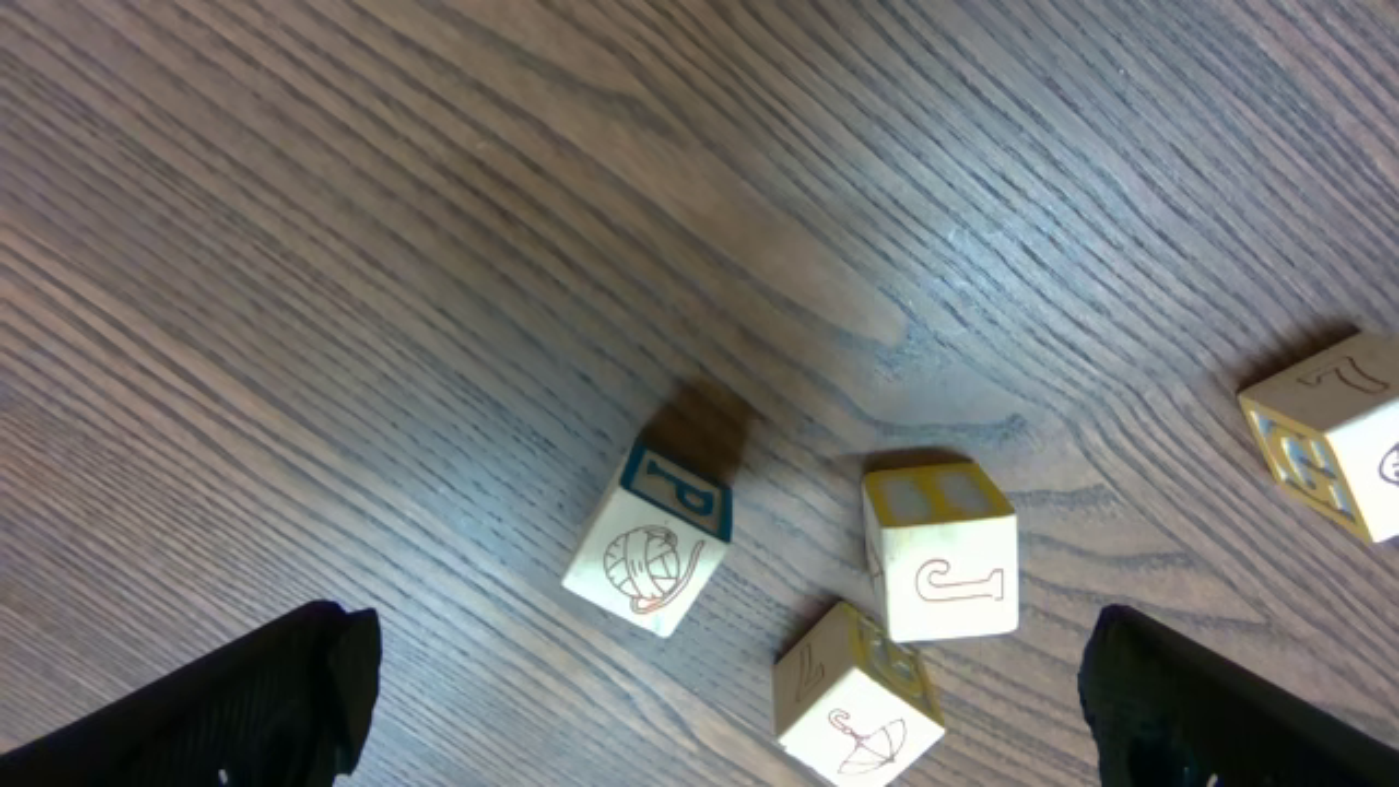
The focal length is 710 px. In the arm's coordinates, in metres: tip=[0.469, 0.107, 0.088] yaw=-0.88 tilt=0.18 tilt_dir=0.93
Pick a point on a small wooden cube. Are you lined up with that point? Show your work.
Small wooden cube: at (857, 713)
Spot straight below the gripper: (714, 424)
Gap right in the picture: about 0.037 m
Gap up in the picture: about -0.065 m
Picture right, in the arm's axes = (cos(yaw), sin(yaw)) = (cos(-0.88), sin(-0.88)) = (0.637, -0.771)
Picture up, in the arm's axes = (-sin(yaw), cos(yaw)) = (0.771, 0.637)
Move = gap right * picture right + gap up * picture up = 0.037 * (0.637, -0.771) + (-0.065) * (0.771, 0.637) = (-0.027, -0.070) m
New position = tip + move = (0.469, 0.107) + (-0.027, -0.070) = (0.442, 0.037) m
Distance to move = sqrt((-0.027)^2 + (-0.070)^2) = 0.075 m
Lined up (within 0.02 m)? 0.075 >= 0.02, so no
